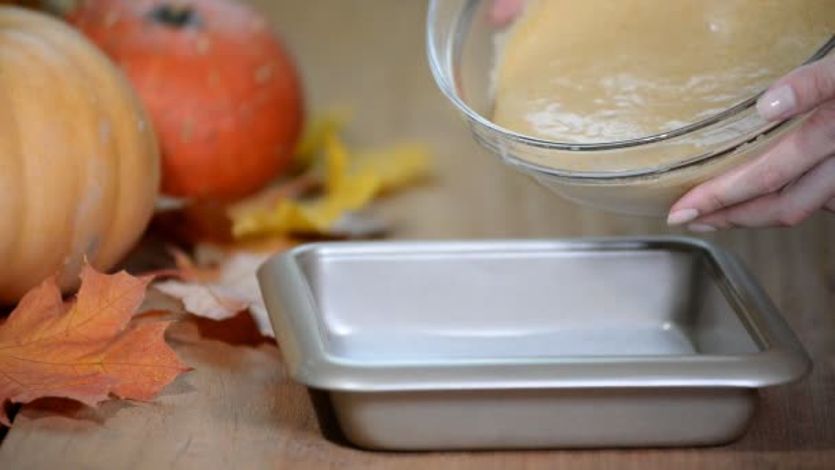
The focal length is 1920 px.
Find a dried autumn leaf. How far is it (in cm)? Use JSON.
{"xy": [337, 193], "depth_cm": 108.6}
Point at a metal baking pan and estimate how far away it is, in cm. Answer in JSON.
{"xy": [530, 341], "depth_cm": 87.8}
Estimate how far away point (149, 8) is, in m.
1.074
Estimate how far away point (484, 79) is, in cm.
90.3
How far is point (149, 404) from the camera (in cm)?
82.7
